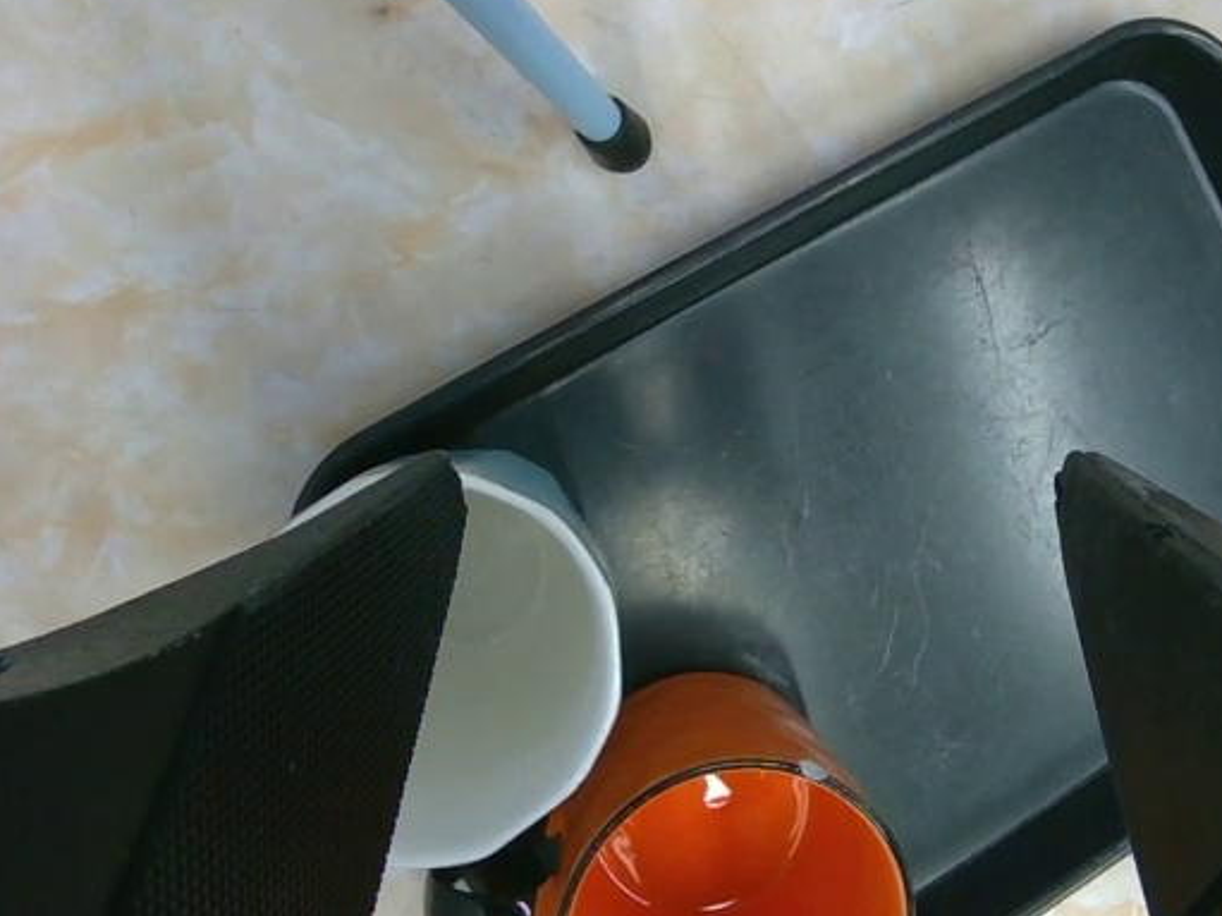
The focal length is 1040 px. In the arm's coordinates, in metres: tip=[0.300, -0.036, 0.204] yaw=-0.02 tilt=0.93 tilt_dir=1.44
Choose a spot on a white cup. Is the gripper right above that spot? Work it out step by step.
White cup: at (527, 675)
Spot straight below the gripper: (669, 439)
Error right in the picture: about -0.040 m
Error up in the picture: about -0.058 m
Picture right, in the arm's axes = (cos(yaw), sin(yaw)) = (cos(-0.02), sin(-0.02)) = (1.000, -0.020)
Picture up, in the arm's axes = (-sin(yaw), cos(yaw)) = (0.020, 1.000)
Move = error right * picture right + error up * picture up = -0.040 * (1.000, -0.020) + (-0.058) * (0.020, 1.000) = (-0.041, -0.057) m
Goal = tip + move = (0.300, -0.036) + (-0.041, -0.057) = (0.259, -0.093) m
Distance to move = sqrt((-0.041)^2 + (-0.057)^2) = 0.070 m
Lined up (within 0.02 m)? 0.070 >= 0.02, so no
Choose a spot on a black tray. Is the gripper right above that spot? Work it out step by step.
Black tray: at (1048, 288)
Spot straight below the gripper: (669, 439)
Error right in the picture: about 0.130 m
Error up in the picture: about 0.053 m
Picture right, in the arm's axes = (cos(yaw), sin(yaw)) = (cos(-0.02), sin(-0.02)) = (1.000, -0.020)
Picture up, in the arm's axes = (-sin(yaw), cos(yaw)) = (0.020, 1.000)
Move = error right * picture right + error up * picture up = 0.130 * (1.000, -0.020) + 0.053 * (0.020, 1.000) = (0.131, 0.050) m
Goal = tip + move = (0.300, -0.036) + (0.131, 0.050) = (0.431, 0.014) m
Distance to move = sqrt(0.131^2 + 0.050^2) = 0.140 m
Lined up (within 0.02 m)? 0.140 >= 0.02, so no
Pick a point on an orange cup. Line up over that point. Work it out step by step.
Orange cup: at (716, 823)
Spot straight below the gripper: (669, 439)
Error right in the picture: about 0.015 m
Error up in the picture: about -0.122 m
Picture right, in the arm's axes = (cos(yaw), sin(yaw)) = (cos(-0.02), sin(-0.02)) = (1.000, -0.020)
Picture up, in the arm's axes = (-sin(yaw), cos(yaw)) = (0.020, 1.000)
Move = error right * picture right + error up * picture up = 0.015 * (1.000, -0.020) + (-0.122) * (0.020, 1.000) = (0.013, -0.122) m
Goal = tip + move = (0.300, -0.036) + (0.013, -0.122) = (0.313, -0.158) m
Distance to move = sqrt(0.013^2 + (-0.122)^2) = 0.123 m
Already lined up (within 0.02 m)? 0.123 >= 0.02, so no
